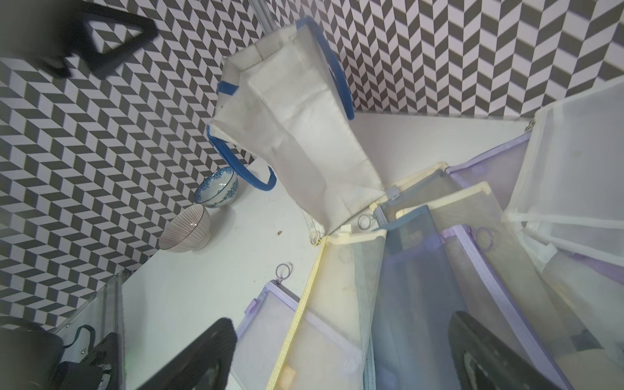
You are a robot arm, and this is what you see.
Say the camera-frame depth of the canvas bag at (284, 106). 26.1 centimetres
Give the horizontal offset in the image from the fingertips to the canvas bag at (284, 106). left: 5.4 centimetres
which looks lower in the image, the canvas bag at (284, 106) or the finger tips the finger tips
